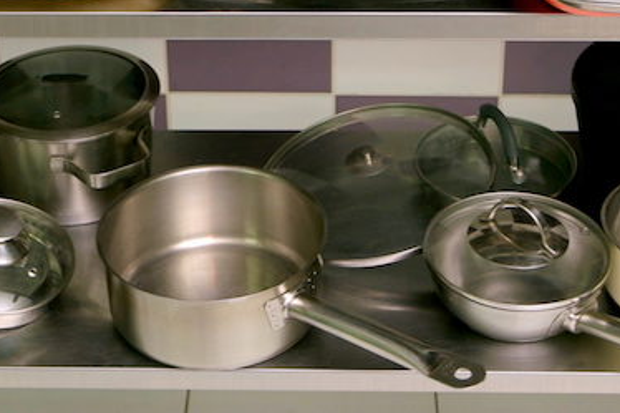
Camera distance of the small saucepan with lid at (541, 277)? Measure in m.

~1.70 m

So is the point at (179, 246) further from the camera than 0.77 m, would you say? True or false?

true

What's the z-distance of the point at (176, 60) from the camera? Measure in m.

~2.08 m

